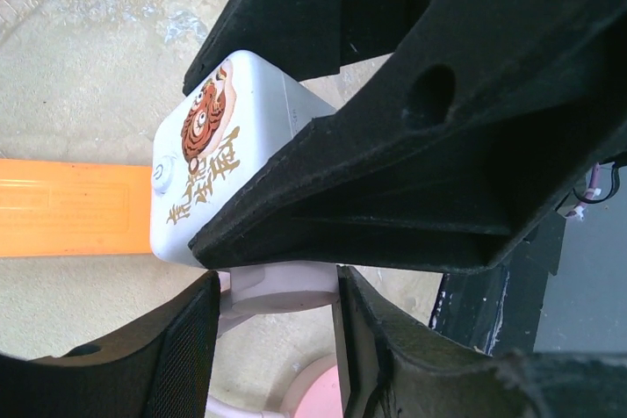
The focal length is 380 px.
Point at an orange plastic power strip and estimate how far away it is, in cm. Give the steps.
Pixel: (9, 207)
Edges: (38, 161), (38, 255)
Size in the image = 255 − 161 = 94 px
Physical size ≈ 4.8 cm
Depth = focal length × physical size ÷ size in the image = 380 × 4.8 ÷ 94 = 19.4 cm
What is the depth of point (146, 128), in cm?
25.0
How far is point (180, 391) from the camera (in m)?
0.093
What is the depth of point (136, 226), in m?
0.208
